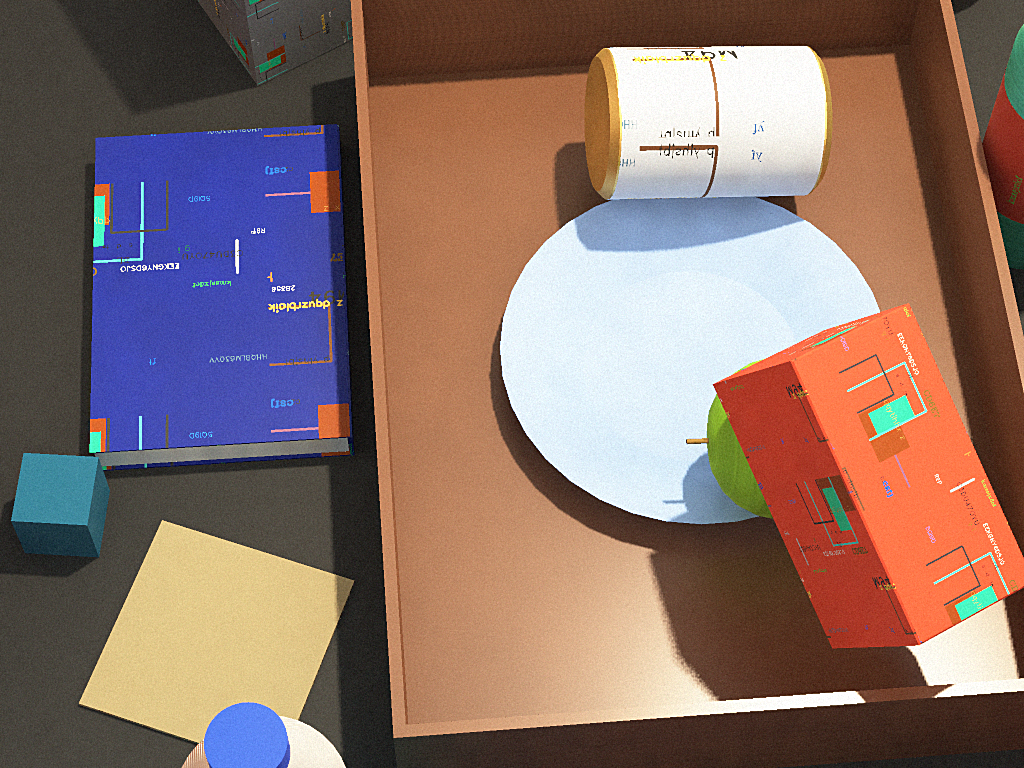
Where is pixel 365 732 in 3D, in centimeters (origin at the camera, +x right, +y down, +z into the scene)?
(-6.7, 15.8, 104.5)

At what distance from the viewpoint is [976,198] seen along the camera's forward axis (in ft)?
3.635

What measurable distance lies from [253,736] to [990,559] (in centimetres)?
32.1

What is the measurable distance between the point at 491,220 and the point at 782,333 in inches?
6.30

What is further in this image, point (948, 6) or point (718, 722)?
point (948, 6)

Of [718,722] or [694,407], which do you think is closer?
[718,722]

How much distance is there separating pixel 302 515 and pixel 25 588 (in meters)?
0.134

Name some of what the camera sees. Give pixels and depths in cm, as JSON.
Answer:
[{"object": "can", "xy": [707, 122], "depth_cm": 110.3}, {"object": "cube", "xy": [60, 505], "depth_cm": 106.1}]

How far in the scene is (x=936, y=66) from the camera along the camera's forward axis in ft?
3.843

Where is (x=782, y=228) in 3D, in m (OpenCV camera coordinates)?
(0.136, -0.078, 1.153)

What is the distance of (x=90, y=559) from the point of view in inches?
42.78

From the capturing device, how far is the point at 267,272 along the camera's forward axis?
3.742 feet

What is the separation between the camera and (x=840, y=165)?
1.193 metres

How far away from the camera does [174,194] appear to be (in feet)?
3.815

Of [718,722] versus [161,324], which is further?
[161,324]

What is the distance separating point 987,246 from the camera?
1.093 meters

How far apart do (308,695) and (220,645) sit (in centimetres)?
4.8

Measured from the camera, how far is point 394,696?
97.4cm
